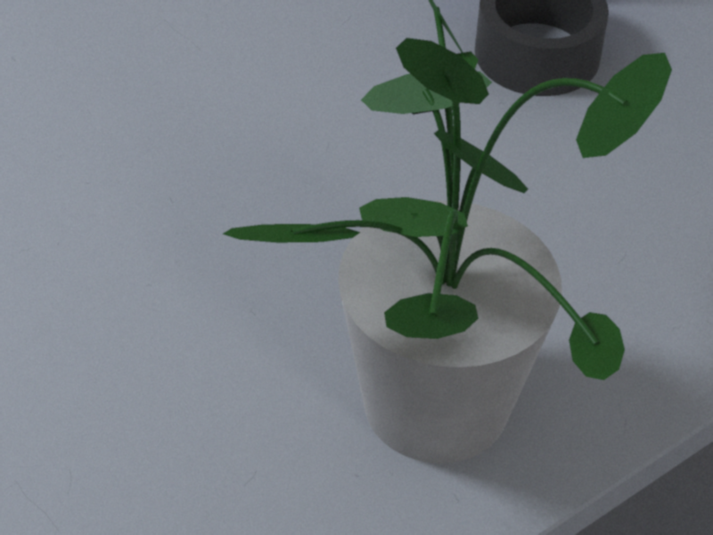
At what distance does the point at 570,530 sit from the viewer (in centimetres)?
108.4

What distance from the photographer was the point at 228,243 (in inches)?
47.81

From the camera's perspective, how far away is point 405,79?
38.95 inches

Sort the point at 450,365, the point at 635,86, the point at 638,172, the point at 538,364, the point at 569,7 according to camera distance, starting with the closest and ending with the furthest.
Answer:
the point at 635,86 → the point at 450,365 → the point at 538,364 → the point at 638,172 → the point at 569,7

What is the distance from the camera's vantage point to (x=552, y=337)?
1166 millimetres

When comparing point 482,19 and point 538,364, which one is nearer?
point 538,364

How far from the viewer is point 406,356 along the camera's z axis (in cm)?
99.3

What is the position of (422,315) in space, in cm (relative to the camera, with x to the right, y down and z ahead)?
(3.1, 2.3, 81.5)

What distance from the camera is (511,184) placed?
976 millimetres

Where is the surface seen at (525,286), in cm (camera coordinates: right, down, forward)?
(10.1, 1.2, 103.3)

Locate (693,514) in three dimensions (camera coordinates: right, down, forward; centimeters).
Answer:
(35.3, 25.8, 179.7)

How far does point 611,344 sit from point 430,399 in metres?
0.182

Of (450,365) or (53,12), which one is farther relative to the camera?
(53,12)

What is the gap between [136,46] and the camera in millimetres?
1354

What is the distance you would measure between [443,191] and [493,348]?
278 mm

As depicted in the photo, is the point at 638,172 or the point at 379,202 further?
the point at 638,172

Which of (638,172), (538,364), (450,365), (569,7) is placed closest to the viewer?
(450,365)

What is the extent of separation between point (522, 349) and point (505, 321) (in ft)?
0.074

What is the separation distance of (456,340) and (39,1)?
560 millimetres

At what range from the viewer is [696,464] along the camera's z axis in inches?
72.49

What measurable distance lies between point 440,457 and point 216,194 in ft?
0.927

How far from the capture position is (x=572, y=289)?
3.925 feet

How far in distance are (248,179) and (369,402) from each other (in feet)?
0.820
